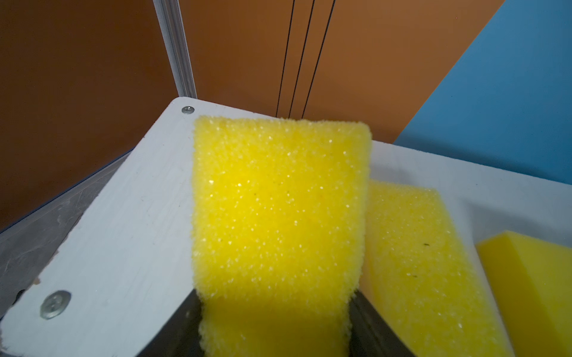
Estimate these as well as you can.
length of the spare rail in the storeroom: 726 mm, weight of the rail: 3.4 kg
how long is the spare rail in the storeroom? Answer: 726 mm
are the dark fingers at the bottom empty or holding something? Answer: holding something
how far apart pixel [396, 74] and the yellow sponge seen at [278, 210]
Give it in cm. Leave out the unit. Answer: 37.0
what is the distance from camera to pixel [239, 74] minus the distance to pixel [424, 144]
Give it in cm. Leave out the unit. Answer: 15.4
Please report the distance between the lens and pixel [413, 339]. Give it in cm. Leave out the unit. Answer: 9.9
If you measured from the camera, would pixel [167, 222] or the yellow sponge seen at [278, 210] be closer? Answer: yellow sponge seen at [278, 210]
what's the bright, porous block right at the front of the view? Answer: it's a yellow sponge.
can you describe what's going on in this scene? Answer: a dark gripper is holding a yellow sponge over a white board with screws in it. more yellow blocks sit behind it and off to the right. the background is orange-brown and blue panels.
